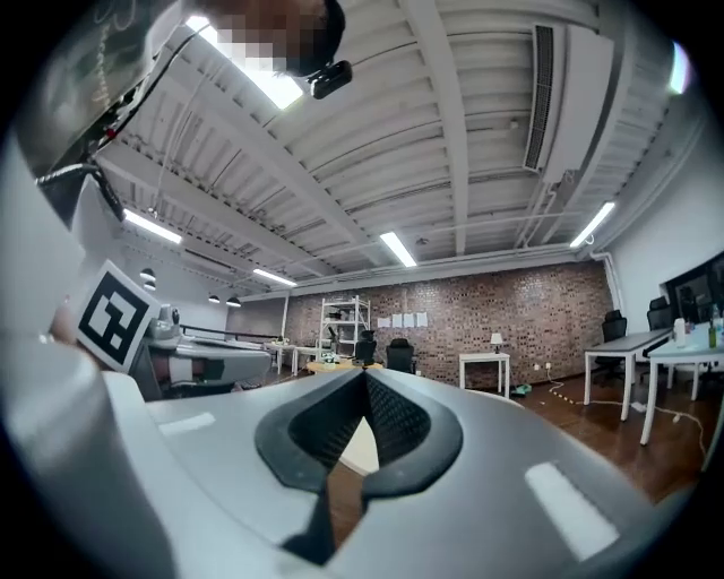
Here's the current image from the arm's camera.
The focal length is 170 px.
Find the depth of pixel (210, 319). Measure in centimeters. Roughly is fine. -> 424cm
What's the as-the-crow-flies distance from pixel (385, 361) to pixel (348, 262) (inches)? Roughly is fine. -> 101in
